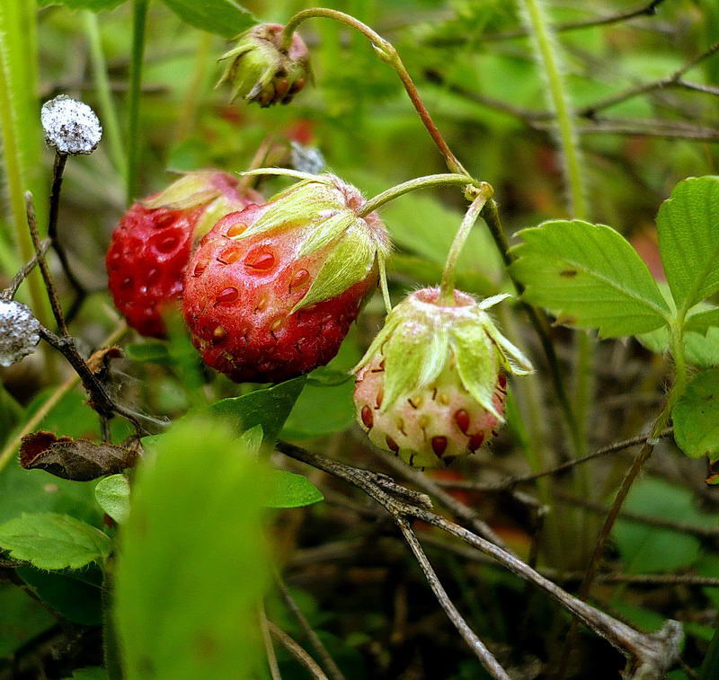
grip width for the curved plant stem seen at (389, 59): 1 mm.
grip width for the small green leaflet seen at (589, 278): 7 mm.
